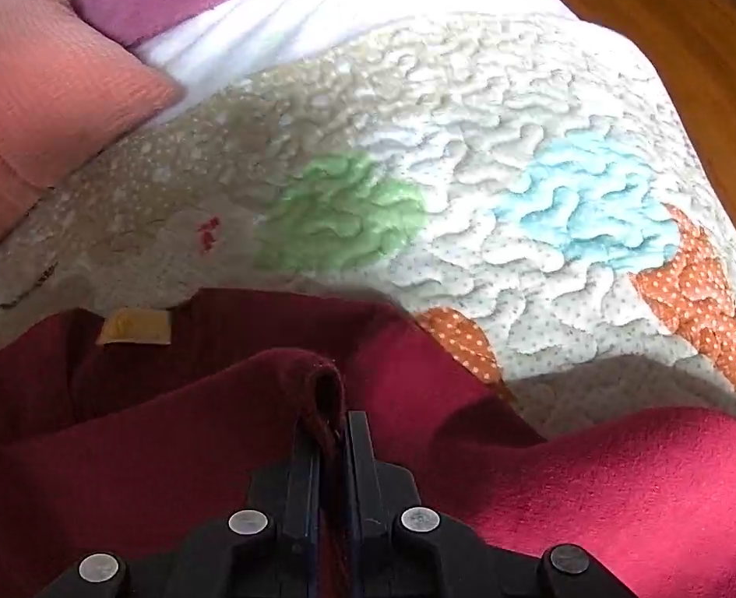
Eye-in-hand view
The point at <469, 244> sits 22.8 cm from the camera.
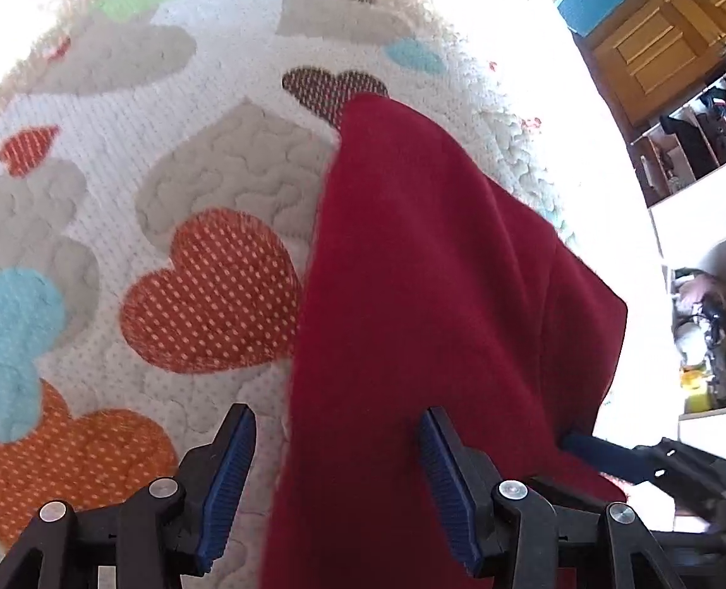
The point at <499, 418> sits 15.8 cm from the camera.
